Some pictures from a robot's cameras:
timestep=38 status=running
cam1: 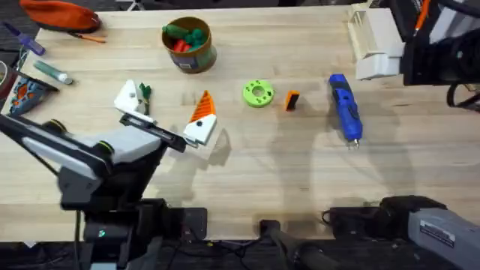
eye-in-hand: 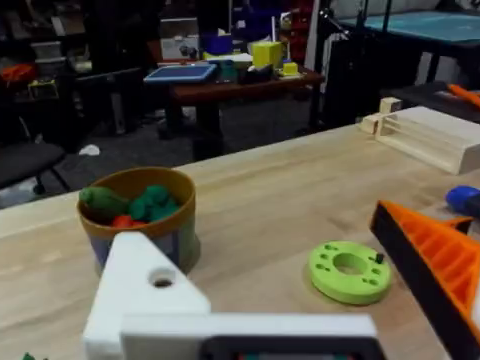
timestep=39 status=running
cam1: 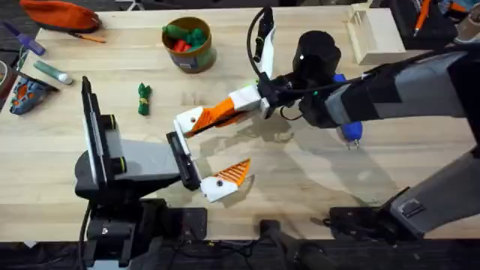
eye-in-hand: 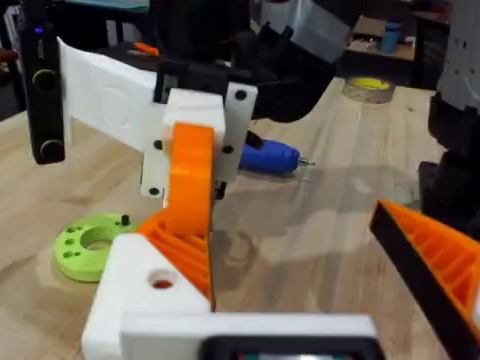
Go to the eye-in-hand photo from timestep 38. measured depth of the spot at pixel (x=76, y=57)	343.1cm
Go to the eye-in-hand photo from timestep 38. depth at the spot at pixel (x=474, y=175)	64.7cm
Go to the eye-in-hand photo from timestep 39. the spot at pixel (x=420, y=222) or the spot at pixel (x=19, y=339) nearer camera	The spot at pixel (x=420, y=222)
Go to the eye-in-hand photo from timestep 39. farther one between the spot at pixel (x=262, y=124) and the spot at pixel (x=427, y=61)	The spot at pixel (x=427, y=61)
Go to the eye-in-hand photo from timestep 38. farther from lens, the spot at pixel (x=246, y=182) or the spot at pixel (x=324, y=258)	The spot at pixel (x=246, y=182)
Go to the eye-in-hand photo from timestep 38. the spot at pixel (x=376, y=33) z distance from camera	198.5cm
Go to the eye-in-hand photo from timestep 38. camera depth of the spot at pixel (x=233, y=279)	43.5cm
